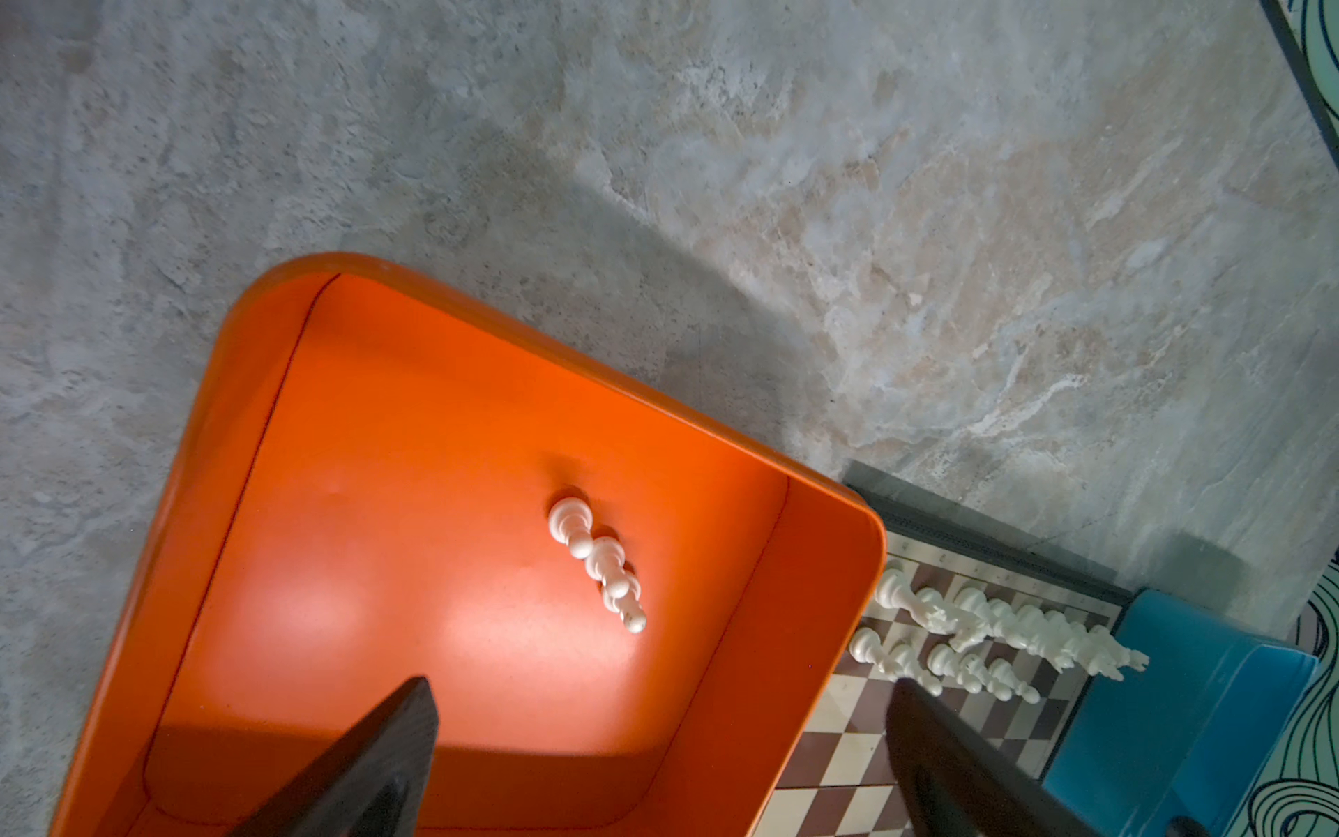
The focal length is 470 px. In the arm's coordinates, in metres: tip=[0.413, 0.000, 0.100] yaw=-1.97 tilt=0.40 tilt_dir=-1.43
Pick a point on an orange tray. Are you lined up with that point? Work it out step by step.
Orange tray: at (351, 559)
Spot straight below the gripper: (578, 529)
Error right in the image ≈ -0.071 m
Error up in the image ≈ -0.003 m
Image right, in the arm's axes = (cos(yaw), sin(yaw)) = (cos(-1.97), sin(-1.97)) = (-0.389, -0.921)
Image up, in the arm's axes = (-sin(yaw), cos(yaw)) = (0.921, -0.389)
Move = error right * image right + error up * image up = -0.071 * (-0.389, -0.921) + (-0.003) * (0.921, -0.389) = (0.025, 0.067) m
Target = tip + move = (0.413, 0.000) + (0.025, 0.067) = (0.438, 0.067) m
Distance to move = sqrt(0.025^2 + 0.067^2) = 0.072 m
Lined up (within 0.02 m)? 0.072 >= 0.02, so no
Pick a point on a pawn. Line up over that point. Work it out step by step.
Pawn: at (569, 515)
Spot straight below the gripper: (578, 529)
Error right in the image ≈ -0.002 m
Error up in the image ≈ 0.004 m
Image right, in the arm's axes = (cos(yaw), sin(yaw)) = (cos(-1.97), sin(-1.97)) = (-0.389, -0.921)
Image up, in the arm's axes = (-sin(yaw), cos(yaw)) = (0.921, -0.389)
Move = error right * image right + error up * image up = -0.002 * (-0.389, -0.921) + 0.004 * (0.921, -0.389) = (0.004, 0.000) m
Target = tip + move = (0.413, 0.000) + (0.004, 0.000) = (0.417, 0.000) m
Distance to move = sqrt(0.004^2 + 0.000^2) = 0.004 m
Lined up before moving (within 0.02 m)? 0.004 < 0.02, so yes
